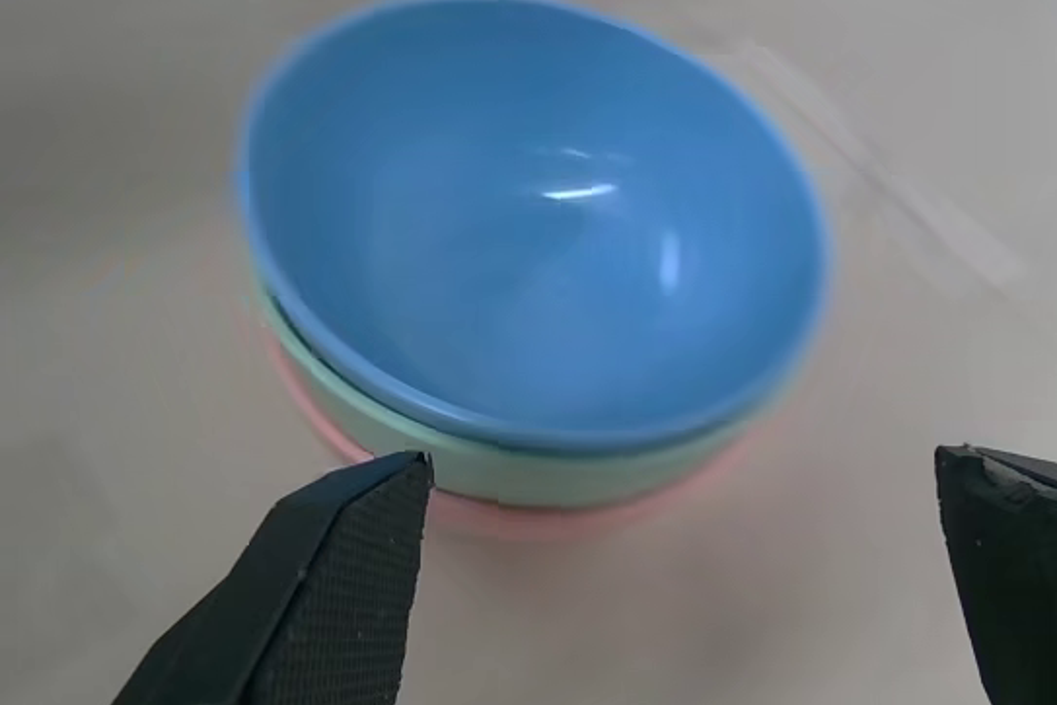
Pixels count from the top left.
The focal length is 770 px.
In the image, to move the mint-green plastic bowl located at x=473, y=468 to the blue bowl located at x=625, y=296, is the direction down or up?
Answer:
up
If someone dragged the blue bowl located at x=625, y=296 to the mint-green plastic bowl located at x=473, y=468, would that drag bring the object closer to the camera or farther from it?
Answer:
closer
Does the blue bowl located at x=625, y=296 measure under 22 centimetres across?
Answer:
yep
